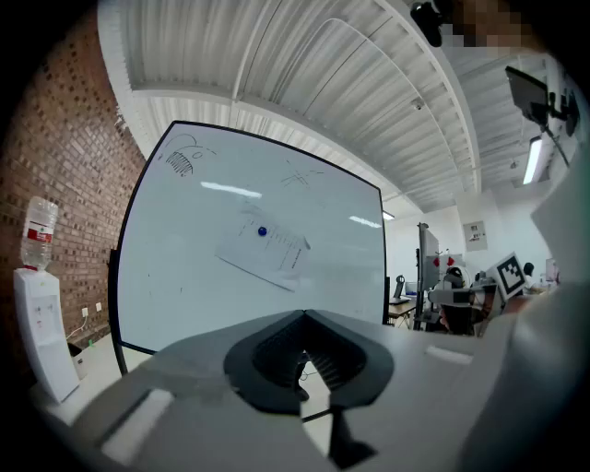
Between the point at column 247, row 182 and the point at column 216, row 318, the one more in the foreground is the point at column 216, row 318.
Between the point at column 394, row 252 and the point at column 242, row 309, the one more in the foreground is the point at column 242, row 309.
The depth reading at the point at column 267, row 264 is 45.1cm.
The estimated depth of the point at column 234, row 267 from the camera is 40.6cm.
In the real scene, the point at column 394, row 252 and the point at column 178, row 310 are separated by 370.7cm, point to point.
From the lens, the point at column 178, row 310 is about 30.9cm away.
